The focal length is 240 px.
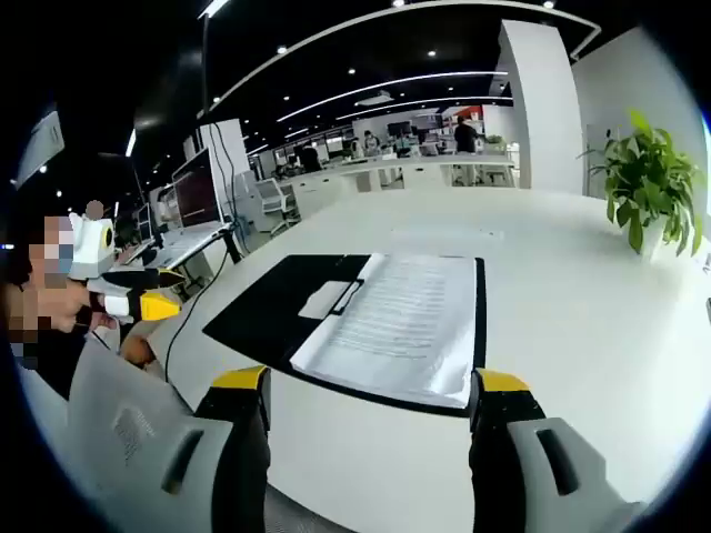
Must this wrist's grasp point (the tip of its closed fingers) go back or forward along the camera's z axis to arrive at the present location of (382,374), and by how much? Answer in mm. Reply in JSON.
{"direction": "forward", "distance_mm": 110}

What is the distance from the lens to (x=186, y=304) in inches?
19.39

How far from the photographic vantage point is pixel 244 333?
0.358 m

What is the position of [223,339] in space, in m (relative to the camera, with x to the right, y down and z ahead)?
(-0.252, 0.121, 0.351)

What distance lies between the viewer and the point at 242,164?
3.844m

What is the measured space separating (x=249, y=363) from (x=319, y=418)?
14.9 cm

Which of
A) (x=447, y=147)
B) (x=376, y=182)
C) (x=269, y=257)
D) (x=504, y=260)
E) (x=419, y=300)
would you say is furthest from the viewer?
(x=447, y=147)

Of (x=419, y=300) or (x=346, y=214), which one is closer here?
(x=419, y=300)

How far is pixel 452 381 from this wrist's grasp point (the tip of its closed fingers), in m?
0.124

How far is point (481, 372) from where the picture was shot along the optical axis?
0.404ft

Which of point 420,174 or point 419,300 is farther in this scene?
point 420,174

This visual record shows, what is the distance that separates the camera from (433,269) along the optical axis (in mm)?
407

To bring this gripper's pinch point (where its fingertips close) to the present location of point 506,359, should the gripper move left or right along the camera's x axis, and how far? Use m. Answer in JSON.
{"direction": "right", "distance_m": 0.160}

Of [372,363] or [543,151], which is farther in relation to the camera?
[543,151]

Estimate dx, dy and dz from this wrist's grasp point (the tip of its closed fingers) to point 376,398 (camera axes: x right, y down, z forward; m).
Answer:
(0.008, 0.074, 0.099)

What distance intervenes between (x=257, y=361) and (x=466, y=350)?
282 millimetres

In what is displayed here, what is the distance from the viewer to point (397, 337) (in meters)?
0.282

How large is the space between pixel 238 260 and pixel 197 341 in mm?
491

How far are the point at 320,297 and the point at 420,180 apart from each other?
87.63 inches

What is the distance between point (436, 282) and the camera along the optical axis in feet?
1.215

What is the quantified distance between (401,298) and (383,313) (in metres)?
0.042

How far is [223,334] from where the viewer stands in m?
0.362

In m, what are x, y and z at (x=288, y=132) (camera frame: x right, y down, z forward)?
(-1.875, -3.383, 4.774)

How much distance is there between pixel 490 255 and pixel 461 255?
62 mm

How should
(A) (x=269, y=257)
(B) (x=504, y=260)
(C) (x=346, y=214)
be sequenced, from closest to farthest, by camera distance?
1. (B) (x=504, y=260)
2. (A) (x=269, y=257)
3. (C) (x=346, y=214)

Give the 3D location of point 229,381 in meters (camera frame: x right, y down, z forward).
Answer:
(-0.082, 0.066, 0.113)

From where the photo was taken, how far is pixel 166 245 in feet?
2.065
